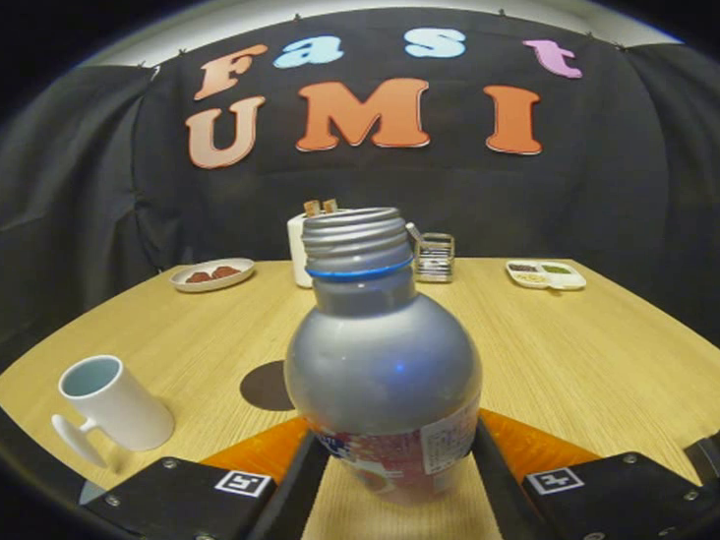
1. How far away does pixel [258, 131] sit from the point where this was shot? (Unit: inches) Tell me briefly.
Pixel [258, 131] is at a depth of 32.5 inches.
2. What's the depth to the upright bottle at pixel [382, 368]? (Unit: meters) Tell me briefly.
The estimated depth of the upright bottle at pixel [382, 368] from the camera is 0.086 meters.
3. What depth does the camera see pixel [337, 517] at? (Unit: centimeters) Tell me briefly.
The camera sees pixel [337, 517] at a depth of 14.3 centimeters.
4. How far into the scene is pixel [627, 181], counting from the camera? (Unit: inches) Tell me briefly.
Pixel [627, 181] appears at a camera distance of 28.2 inches.
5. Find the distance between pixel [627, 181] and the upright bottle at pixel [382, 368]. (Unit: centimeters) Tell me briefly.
Measured point to point, pixel [627, 181] and the upright bottle at pixel [382, 368] are 112.8 centimeters apart.
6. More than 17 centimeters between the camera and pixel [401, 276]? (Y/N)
N
